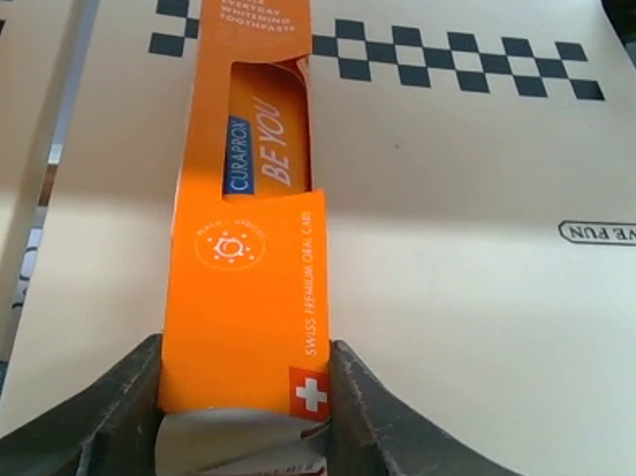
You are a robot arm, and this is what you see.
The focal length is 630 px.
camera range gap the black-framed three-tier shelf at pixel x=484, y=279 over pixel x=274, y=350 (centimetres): 6.5
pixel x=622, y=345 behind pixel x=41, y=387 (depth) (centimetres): 4.1
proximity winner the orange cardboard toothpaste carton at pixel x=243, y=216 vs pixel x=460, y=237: orange cardboard toothpaste carton at pixel x=243, y=216
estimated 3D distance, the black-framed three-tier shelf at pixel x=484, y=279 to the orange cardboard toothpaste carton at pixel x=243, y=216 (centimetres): 8.4
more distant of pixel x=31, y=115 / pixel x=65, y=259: pixel x=31, y=115
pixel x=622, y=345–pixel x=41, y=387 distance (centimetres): 16.2
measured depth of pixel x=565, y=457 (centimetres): 16.3
